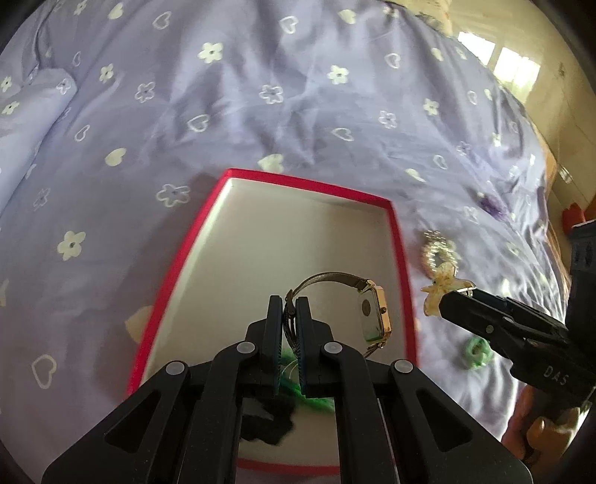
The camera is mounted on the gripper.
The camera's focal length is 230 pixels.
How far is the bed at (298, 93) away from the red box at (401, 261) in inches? Approximately 13.5 in
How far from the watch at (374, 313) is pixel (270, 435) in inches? Approximately 4.3 in
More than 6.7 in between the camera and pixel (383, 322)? Nope
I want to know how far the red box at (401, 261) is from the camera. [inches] Approximately 8.6 in
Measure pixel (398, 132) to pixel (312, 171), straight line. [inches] Approximately 10.0 in
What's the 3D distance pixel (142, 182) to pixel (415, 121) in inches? Approximately 21.2 in
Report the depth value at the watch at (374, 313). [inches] Approximately 4.5 in
